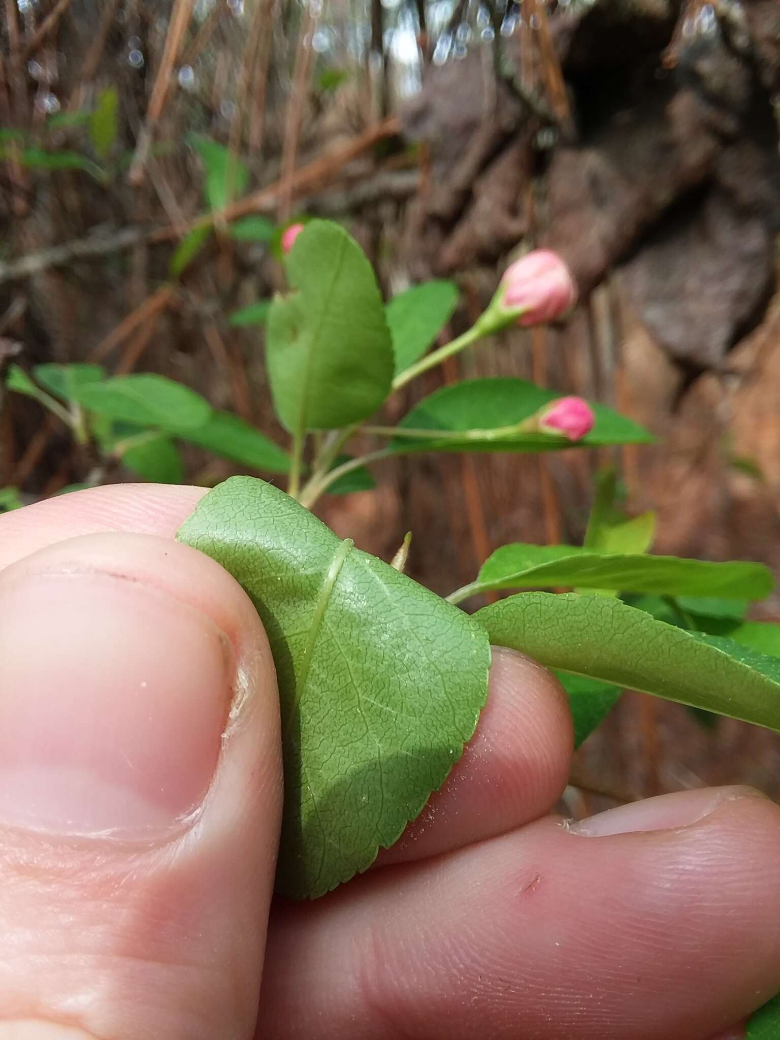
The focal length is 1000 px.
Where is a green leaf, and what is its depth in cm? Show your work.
Location: (347, 677)
Endpoints: (278, 490), (396, 839)
Size in the image = √((396 - 278)² + (839 - 490)²) = 368 px
True size ≈ 2.6 cm
Depth = focal length · true size / size in the image = 1000 · 2.6 / 368 = 7.1 cm
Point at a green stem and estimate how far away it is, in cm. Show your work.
Location: (457, 432)
Endpoints: (367, 432), (552, 435)
Size in the image = √((552 - 367)² + (435 - 432)²) = 185 px
True size ≈ 1.9 cm
Depth = focal length · true size / size in the image = 1000 · 1.9 / 185 = 10.3 cm
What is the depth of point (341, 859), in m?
0.071
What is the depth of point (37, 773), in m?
0.066
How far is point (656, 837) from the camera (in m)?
0.080
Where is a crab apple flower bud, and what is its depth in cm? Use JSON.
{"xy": [538, 288], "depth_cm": 10.4}
